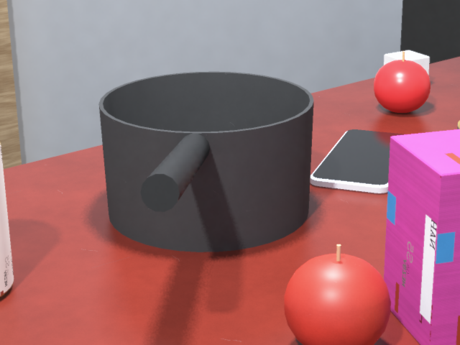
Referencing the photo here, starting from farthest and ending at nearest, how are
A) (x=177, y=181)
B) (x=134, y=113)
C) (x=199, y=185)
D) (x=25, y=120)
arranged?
(x=25, y=120) → (x=134, y=113) → (x=199, y=185) → (x=177, y=181)

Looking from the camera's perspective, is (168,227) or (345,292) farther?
(168,227)

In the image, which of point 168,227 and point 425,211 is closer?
point 425,211

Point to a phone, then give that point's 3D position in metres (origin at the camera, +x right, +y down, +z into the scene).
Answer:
(356, 163), at (0.114, -0.008, 0.911)

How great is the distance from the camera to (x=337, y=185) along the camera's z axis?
87.2 centimetres

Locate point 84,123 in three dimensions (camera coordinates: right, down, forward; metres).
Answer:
(-0.453, -0.153, 3.147)

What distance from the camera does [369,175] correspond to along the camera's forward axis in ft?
2.894

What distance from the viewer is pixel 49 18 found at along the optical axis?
300.9 centimetres

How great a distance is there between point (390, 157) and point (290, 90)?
21.7cm

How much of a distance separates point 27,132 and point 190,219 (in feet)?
8.003

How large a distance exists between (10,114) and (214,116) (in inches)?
85.31

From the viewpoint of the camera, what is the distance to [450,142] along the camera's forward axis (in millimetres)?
626

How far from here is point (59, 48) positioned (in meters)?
3.047

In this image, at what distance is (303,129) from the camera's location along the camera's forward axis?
770 mm

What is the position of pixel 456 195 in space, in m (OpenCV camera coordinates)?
(0.130, 0.013, 0.582)

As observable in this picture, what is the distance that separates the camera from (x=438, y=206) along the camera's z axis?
22.95 inches

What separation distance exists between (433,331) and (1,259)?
0.946 feet

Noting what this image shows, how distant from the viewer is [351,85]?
1184 mm
